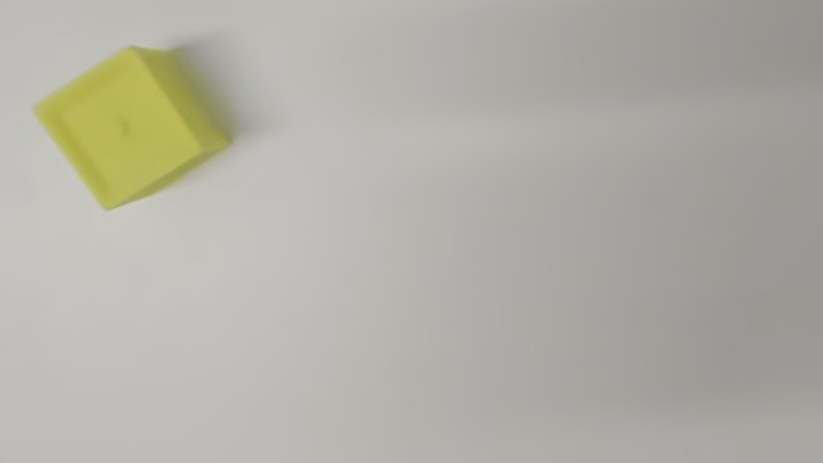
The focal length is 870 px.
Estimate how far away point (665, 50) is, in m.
0.442
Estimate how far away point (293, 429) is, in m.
0.480
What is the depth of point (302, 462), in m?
0.484
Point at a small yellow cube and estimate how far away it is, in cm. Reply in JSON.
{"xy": [131, 126], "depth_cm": 39.5}
